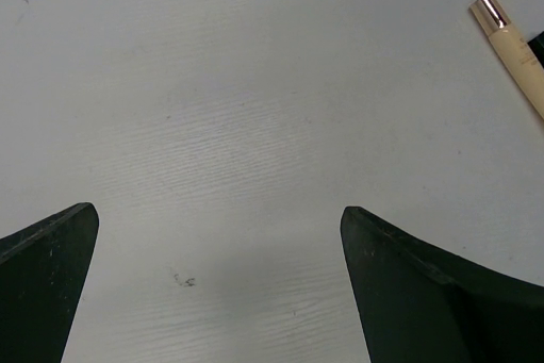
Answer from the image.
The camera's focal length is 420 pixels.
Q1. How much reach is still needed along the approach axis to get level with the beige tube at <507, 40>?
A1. Approximately 19.2 centimetres

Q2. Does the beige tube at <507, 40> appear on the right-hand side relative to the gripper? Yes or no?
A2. Yes

